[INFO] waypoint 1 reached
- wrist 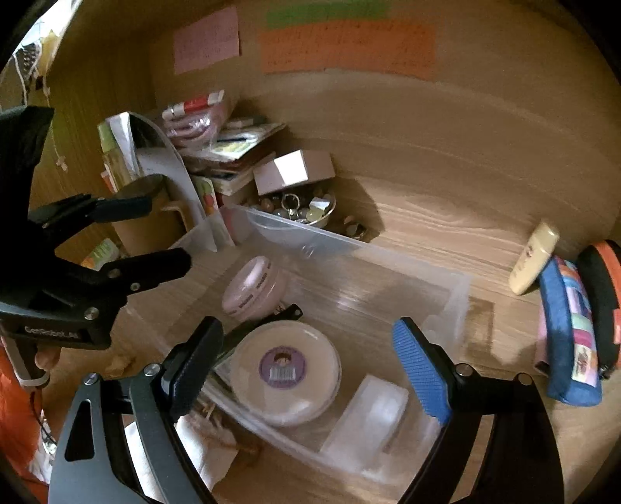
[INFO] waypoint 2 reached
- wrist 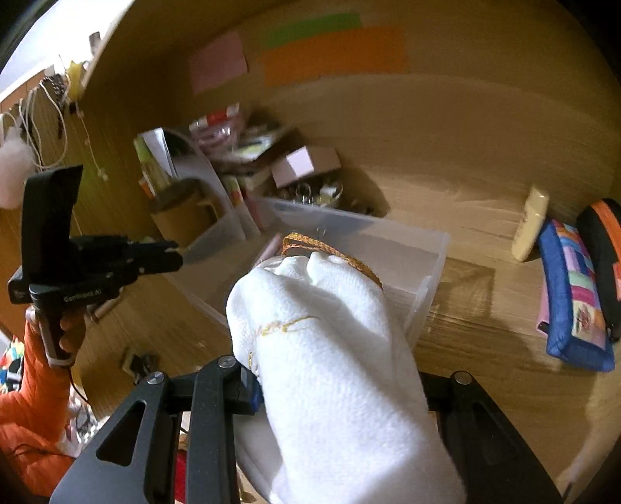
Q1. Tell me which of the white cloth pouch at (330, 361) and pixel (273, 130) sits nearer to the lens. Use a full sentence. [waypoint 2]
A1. Of the white cloth pouch at (330, 361) and pixel (273, 130), the one in front from the camera's view is the white cloth pouch at (330, 361).

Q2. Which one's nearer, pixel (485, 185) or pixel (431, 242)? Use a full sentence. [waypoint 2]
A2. From the camera's viewpoint, the closer of pixel (485, 185) and pixel (431, 242) is pixel (431, 242).

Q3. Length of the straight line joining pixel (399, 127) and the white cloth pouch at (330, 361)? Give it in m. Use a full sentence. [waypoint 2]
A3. In the real scene, pixel (399, 127) and the white cloth pouch at (330, 361) are separated by 0.299 m, point to point.

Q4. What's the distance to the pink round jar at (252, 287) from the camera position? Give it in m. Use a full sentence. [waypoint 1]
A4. The distance from the camera to the pink round jar at (252, 287) comes out to 0.189 m.

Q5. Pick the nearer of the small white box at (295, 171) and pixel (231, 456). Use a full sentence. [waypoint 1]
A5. For the small white box at (295, 171) versus pixel (231, 456), closer to the camera is pixel (231, 456).

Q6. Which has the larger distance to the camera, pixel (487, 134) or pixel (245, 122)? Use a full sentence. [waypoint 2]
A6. Checking pixel (487, 134) against pixel (245, 122), the farther from the camera turns out to be pixel (245, 122).

